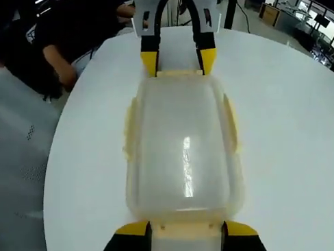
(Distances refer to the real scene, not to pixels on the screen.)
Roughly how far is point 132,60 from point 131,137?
16.5 cm

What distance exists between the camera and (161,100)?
183 millimetres

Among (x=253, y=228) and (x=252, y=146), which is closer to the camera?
(x=253, y=228)

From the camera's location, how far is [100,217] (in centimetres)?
11.6

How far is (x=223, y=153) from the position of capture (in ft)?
0.455

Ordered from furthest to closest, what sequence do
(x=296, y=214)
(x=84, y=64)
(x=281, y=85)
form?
(x=84, y=64) → (x=281, y=85) → (x=296, y=214)

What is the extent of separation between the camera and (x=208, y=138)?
0.489 ft

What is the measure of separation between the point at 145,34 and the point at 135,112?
4.08 inches

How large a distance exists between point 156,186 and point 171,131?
61mm

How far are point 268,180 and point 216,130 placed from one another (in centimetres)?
8.1

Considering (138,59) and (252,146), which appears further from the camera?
(138,59)

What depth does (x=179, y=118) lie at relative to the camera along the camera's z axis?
0.544ft

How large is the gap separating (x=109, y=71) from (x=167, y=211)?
24.6cm

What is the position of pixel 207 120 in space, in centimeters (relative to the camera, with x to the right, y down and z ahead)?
(4.6, -0.7, 16.1)

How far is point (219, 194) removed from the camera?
0.117 meters

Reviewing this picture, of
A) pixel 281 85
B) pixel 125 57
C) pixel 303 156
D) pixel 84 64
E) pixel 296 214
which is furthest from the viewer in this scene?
pixel 84 64

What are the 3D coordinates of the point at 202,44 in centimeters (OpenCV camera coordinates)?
(4.1, -10.5, 16.0)

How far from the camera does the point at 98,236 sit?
0.345 ft

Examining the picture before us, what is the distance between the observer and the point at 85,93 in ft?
0.725

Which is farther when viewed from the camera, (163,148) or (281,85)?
(281,85)

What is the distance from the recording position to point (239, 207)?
0.107 metres

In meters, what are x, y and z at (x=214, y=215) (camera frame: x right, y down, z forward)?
(0.042, 0.080, 0.107)

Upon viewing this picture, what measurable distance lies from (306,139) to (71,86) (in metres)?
0.866
